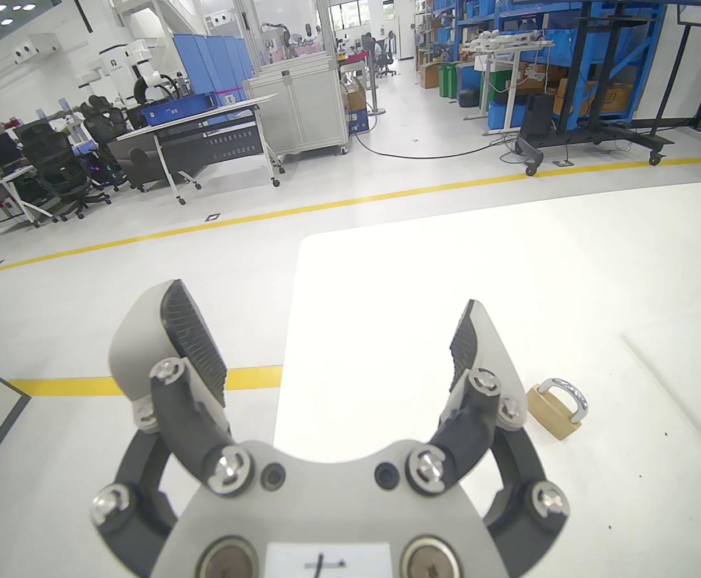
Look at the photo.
Estimate depth: pixel column 609, row 269. Roughly is fine.
36 centimeters

Now determine: pixel column 569, row 425 or pixel column 425, row 202, which is farther from the camera?
pixel column 425, row 202

Find the depth of pixel column 201, row 54. Roughly is fine.
455 centimeters

Need depth of pixel column 399, row 399 from the camera. Roughly is fine.
28 centimeters

In this image, is pixel column 82, row 182 over 100 centimeters away from the camera?
yes

quick q: pixel column 259, row 15 under 120 centimeters from the cam?
no

